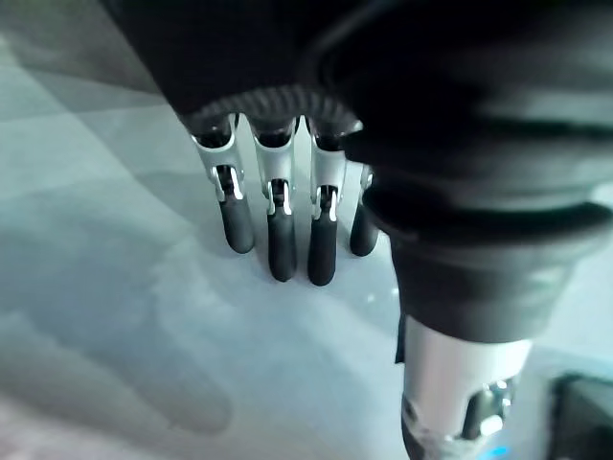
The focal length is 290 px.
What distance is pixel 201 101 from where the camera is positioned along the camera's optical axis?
0.082 metres

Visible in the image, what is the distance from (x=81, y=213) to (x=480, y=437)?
0.170m

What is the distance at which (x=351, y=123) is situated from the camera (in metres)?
0.093

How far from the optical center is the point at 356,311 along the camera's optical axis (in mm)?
128

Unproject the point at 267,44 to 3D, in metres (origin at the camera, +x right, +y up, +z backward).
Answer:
(-0.010, 0.042, -0.063)

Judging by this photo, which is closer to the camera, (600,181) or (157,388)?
(600,181)

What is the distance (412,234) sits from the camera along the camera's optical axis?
0.203 feet

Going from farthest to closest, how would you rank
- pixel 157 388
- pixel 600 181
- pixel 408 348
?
1. pixel 157 388
2. pixel 408 348
3. pixel 600 181

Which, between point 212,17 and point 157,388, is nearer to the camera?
point 212,17

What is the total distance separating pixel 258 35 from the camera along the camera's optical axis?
63 millimetres

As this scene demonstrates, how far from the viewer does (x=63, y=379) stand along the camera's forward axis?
4.26 inches

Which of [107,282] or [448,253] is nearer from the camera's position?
[448,253]

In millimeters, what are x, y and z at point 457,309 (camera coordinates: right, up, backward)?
(31, -15, -65)

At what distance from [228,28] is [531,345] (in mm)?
152

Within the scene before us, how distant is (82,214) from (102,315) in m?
0.046

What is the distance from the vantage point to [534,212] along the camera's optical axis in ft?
0.178

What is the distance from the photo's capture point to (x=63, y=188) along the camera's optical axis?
0.130m

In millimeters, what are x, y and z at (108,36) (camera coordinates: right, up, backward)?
(-93, 91, -131)

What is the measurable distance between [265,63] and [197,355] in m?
0.104

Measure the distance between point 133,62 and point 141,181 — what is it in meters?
0.057

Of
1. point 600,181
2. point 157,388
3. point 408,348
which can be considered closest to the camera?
point 600,181

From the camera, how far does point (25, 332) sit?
11.1 centimetres

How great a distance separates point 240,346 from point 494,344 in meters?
0.089
